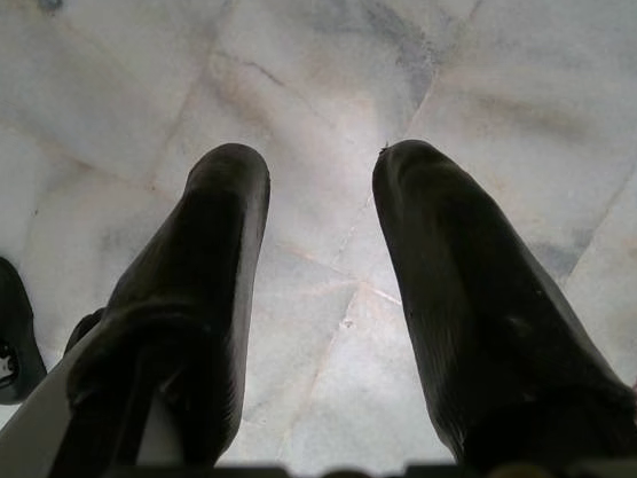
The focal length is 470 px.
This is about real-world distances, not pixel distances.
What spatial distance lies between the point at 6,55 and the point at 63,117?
101mm

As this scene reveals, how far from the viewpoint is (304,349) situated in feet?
2.142

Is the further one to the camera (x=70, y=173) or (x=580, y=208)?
(x=580, y=208)

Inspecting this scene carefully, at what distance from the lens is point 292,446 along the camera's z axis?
26.18 inches

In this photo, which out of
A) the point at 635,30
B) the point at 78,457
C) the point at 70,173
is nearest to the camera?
the point at 78,457

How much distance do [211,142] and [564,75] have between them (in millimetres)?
497

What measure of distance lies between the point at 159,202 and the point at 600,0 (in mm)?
668

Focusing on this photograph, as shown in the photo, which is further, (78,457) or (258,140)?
(258,140)

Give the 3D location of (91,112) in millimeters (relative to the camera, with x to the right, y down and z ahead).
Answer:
(-292, -162, 590)

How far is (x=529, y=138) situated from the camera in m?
0.653

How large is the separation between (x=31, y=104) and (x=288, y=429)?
54.7 centimetres

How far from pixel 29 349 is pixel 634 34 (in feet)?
3.035

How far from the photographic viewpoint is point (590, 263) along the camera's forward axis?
26.78 inches

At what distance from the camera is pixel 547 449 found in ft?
0.244

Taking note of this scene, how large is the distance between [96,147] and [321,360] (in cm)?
41.2

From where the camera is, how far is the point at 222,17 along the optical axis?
23.44 inches

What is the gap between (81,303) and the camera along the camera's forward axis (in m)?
0.612

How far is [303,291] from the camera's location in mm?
644

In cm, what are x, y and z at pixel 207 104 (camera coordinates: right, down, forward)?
(-14.5, -17.5, 60.3)

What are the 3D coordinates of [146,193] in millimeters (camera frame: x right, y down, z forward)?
(-225, -60, 606)

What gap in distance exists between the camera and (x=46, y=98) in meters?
0.583

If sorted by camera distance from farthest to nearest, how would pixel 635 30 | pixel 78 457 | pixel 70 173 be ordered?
1. pixel 635 30
2. pixel 70 173
3. pixel 78 457

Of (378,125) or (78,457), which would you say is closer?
(78,457)
